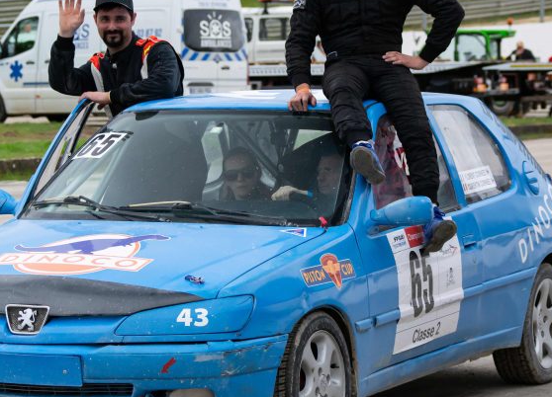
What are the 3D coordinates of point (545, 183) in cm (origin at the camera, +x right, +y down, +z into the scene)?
(142, -8, 845)

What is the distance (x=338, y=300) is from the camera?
620cm

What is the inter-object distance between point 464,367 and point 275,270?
2929 mm

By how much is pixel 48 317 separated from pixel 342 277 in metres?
1.20

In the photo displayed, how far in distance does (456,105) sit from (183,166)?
1734mm

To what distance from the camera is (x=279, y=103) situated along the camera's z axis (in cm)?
714

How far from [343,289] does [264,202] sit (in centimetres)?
61

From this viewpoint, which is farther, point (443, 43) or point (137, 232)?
point (443, 43)

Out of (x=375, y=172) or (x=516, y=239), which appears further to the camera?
(x=516, y=239)

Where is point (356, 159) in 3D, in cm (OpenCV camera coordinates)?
(33, -16, 657)

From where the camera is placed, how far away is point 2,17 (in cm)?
5401

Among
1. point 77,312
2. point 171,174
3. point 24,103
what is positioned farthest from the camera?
point 24,103

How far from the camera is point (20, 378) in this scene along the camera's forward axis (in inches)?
226

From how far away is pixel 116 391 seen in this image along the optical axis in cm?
573

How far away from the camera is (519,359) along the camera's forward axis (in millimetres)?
7857

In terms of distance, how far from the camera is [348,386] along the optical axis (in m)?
6.34

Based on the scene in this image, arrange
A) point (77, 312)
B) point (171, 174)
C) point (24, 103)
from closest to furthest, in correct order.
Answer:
point (77, 312) → point (171, 174) → point (24, 103)

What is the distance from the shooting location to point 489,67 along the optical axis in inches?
1404

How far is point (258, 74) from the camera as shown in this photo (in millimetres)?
29518

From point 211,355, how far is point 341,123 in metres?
1.52

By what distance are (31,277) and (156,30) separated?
22.7 metres

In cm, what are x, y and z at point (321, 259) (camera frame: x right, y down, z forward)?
(17, 23, 617)

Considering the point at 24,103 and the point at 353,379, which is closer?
the point at 353,379
